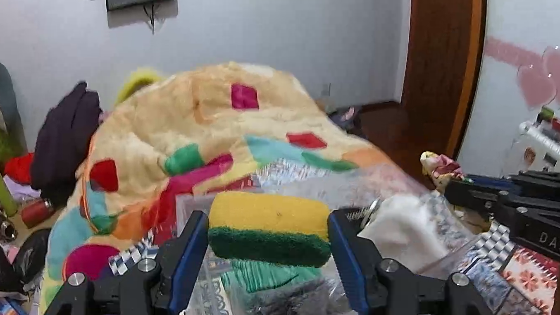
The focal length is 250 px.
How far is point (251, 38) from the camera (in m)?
1.489
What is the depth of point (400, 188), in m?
0.461
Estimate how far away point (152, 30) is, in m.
1.224
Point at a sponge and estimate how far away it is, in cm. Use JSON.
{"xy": [274, 228], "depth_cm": 11.6}
